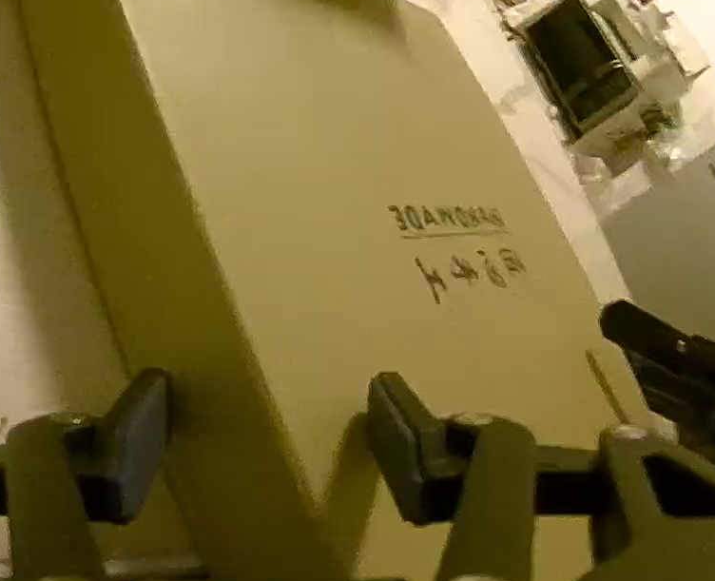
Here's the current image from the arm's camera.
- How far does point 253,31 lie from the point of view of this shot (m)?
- 0.199m
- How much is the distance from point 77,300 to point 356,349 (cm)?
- 7.0cm
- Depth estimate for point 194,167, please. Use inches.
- 5.9in
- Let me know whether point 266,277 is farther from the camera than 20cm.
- nope
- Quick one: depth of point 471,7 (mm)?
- 616mm
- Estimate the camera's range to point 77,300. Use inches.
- 6.6in
